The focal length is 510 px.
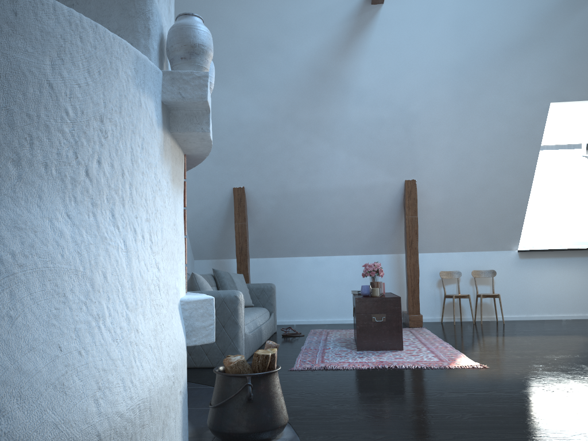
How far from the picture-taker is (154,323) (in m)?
1.73

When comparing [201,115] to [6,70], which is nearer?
[6,70]

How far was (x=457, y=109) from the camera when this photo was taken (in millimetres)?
5909

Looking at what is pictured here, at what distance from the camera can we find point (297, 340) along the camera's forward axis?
18.3 ft

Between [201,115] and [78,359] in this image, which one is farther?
[201,115]

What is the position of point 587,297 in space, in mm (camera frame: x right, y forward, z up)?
(3976, 6908, -1048)

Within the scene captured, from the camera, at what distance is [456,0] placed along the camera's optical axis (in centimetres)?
524

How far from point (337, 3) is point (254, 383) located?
4.29m

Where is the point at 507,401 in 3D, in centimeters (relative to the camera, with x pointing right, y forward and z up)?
(120, 285, -101)

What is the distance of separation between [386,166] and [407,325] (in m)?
2.07

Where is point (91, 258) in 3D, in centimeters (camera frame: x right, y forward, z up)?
(-59, 149, -11)

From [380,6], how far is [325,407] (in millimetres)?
4167

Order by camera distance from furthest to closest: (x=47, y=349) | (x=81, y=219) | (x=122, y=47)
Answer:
(x=122, y=47)
(x=81, y=219)
(x=47, y=349)

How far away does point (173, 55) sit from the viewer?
216 cm

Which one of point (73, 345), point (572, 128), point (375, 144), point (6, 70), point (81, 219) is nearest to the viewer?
point (73, 345)

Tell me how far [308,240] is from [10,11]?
5867 millimetres

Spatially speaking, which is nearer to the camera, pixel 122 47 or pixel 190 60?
pixel 122 47

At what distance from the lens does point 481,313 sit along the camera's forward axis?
21.7ft

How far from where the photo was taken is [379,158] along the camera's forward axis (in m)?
6.32

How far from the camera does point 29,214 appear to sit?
4.48 feet

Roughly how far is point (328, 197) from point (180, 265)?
450cm

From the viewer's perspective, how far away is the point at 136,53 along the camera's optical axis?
1.86m

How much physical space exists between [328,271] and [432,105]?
2708mm
